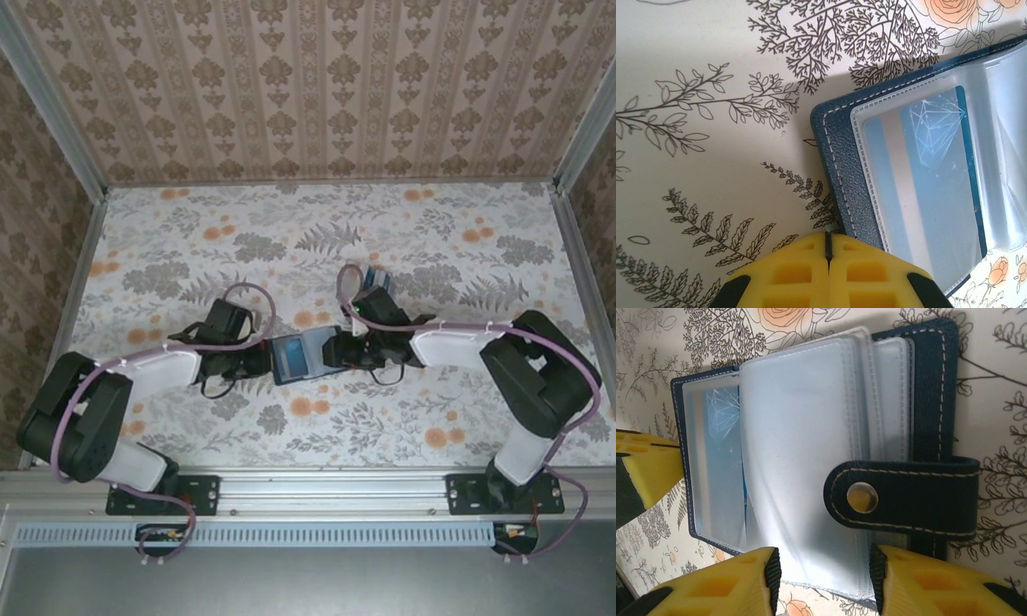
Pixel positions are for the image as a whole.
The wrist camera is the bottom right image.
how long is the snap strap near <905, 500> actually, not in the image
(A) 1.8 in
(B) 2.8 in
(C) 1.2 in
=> (A)
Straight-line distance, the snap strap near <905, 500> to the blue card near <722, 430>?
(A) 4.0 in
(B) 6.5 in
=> (A)
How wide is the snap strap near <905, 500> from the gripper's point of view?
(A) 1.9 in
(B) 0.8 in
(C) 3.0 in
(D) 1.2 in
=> (B)
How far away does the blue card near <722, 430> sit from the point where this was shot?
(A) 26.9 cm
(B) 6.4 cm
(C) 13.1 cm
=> (C)
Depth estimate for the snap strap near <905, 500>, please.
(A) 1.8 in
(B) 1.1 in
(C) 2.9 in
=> (C)
